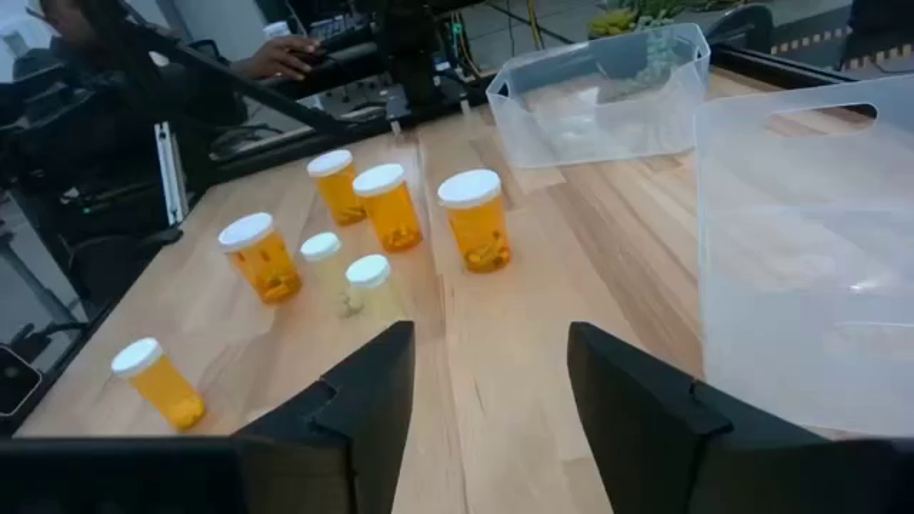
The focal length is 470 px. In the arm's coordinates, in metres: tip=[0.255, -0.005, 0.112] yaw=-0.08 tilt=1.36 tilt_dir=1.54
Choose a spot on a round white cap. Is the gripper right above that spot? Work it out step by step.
Round white cap: at (140, 354)
Spot straight below the gripper: below the picture
Error right in the picture ≈ -0.225 m
Error up in the picture ≈ 0.118 m
Picture right, in the arm's axes = (cos(yaw), sin(yaw)) = (cos(-0.08), sin(-0.08)) = (0.997, -0.080)
Picture up, in the arm's axes = (-sin(yaw), cos(yaw)) = (0.080, 0.997)
Move = error right × picture right + error up × picture up = -0.225 × (0.997, -0.080) + 0.118 × (0.080, 0.997) = (-0.215, 0.136) m
Goal = tip + move = (0.255, -0.005) + (-0.215, 0.136) = (0.040, 0.131) m
Distance to move = √((-0.215)² + 0.136²) = 0.254 m
Lined up (within 0.02 m)? 0.254 ≥ 0.02, so no
